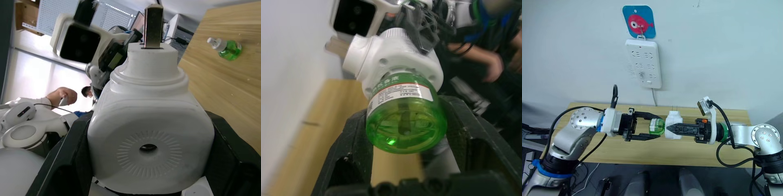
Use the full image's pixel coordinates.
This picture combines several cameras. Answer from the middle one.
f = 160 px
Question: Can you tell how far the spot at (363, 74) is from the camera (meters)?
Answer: Roughly 0.114 m.

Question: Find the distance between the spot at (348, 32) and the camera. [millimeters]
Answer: The spot at (348, 32) sits about 158 mm away.

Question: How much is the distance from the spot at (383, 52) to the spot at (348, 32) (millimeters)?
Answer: Roughly 73 mm.

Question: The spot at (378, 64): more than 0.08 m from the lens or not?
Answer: yes

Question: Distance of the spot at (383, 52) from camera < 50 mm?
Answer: no

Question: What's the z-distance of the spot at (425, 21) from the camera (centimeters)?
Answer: Estimated at 12.5 cm.

